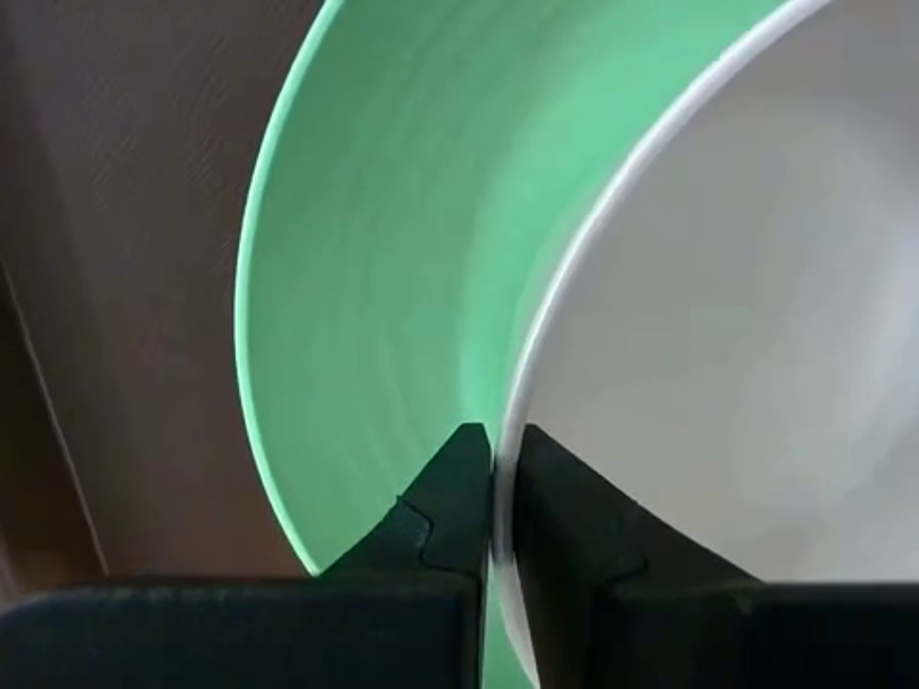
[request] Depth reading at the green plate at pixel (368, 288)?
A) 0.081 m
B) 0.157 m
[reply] B)
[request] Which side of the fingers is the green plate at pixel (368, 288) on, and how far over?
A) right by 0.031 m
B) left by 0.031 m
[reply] B)
